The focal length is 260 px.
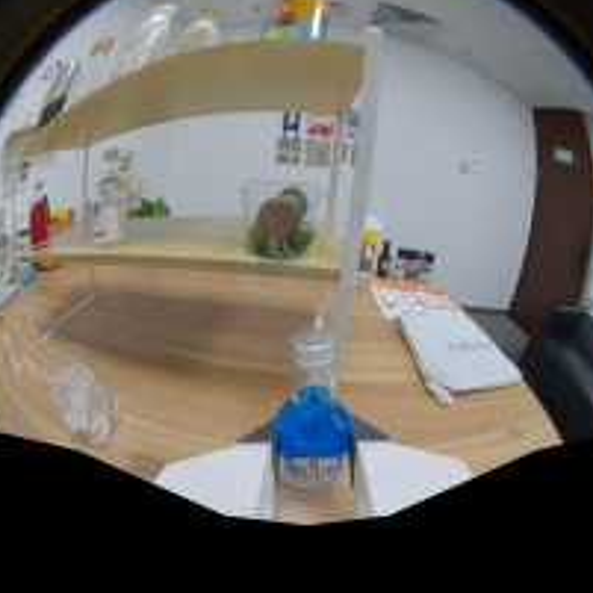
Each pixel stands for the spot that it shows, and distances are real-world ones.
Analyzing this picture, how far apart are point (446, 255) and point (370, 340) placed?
2086mm

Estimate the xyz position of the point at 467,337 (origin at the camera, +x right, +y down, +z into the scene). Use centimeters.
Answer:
(28.7, 7.1, 36.2)

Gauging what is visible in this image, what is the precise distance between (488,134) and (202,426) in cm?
274.6

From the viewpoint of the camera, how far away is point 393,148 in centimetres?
167.0

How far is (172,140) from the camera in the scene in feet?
5.562

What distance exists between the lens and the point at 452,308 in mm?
510

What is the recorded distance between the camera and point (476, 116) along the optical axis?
140.7 centimetres

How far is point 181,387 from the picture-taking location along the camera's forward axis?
0.262 m

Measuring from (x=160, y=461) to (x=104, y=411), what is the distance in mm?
74

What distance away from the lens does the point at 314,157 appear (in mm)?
1746

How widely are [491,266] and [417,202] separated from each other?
3.543ft

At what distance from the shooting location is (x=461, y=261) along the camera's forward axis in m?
2.019

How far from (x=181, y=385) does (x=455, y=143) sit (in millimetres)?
2417

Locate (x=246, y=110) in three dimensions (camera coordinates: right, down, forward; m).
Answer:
(-0.072, -0.256, 0.282)

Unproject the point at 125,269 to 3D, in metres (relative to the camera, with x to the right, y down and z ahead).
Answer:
(-0.453, -0.068, 0.569)

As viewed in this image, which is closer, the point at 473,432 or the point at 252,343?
the point at 473,432

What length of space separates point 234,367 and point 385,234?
194.2 cm

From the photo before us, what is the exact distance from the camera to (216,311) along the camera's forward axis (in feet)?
1.406

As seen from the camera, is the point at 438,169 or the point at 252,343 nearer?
the point at 252,343

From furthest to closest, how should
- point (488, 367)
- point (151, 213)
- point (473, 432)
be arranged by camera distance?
point (151, 213), point (488, 367), point (473, 432)

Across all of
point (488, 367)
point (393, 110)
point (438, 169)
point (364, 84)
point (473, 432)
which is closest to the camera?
point (364, 84)

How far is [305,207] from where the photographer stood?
167 mm

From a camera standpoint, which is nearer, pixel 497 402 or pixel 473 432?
pixel 473 432
